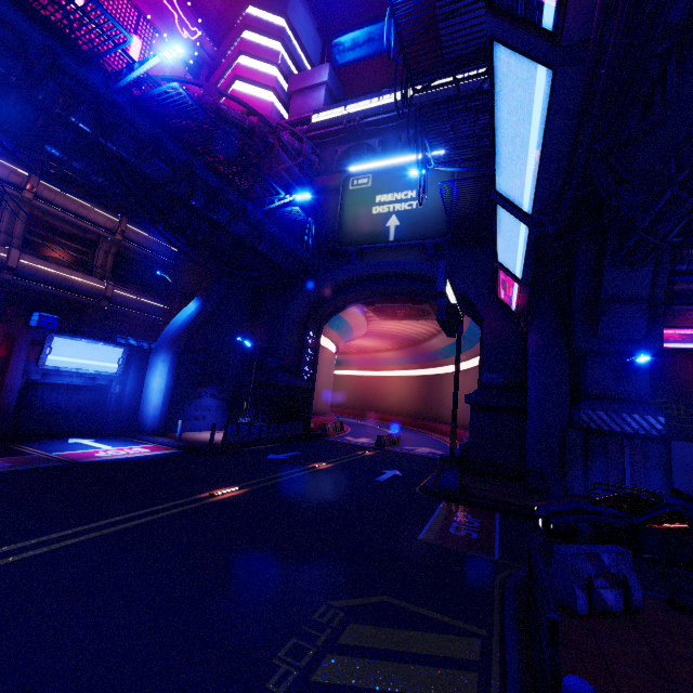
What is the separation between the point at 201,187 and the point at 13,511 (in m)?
14.3

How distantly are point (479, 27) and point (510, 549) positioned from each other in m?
40.9

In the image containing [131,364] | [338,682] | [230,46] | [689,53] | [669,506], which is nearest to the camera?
[338,682]

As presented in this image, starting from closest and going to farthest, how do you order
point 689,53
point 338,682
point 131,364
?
point 338,682 < point 689,53 < point 131,364

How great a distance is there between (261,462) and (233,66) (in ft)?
110

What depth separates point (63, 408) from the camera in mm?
17125

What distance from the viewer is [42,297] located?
67.9ft

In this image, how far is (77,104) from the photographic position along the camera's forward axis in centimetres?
1152

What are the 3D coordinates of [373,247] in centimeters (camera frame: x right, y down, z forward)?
(170, -633, 2214)

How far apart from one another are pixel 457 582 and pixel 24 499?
10.1 metres

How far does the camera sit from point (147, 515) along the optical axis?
823 centimetres

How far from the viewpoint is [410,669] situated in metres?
4.33

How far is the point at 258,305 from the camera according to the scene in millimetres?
25828

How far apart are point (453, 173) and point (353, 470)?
1784cm

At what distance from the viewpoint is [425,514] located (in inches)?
416

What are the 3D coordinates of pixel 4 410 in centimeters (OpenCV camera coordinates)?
(-1422, 268, 1442)

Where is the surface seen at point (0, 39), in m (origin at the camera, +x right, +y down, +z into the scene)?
(-9.98, -8.86, 10.00)

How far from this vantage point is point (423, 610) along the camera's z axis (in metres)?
5.63

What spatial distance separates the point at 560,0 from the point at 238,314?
74.5 feet

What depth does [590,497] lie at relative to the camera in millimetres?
9570

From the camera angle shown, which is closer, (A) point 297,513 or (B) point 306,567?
(B) point 306,567

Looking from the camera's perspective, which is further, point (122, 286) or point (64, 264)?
point (122, 286)

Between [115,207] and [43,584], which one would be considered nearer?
[43,584]
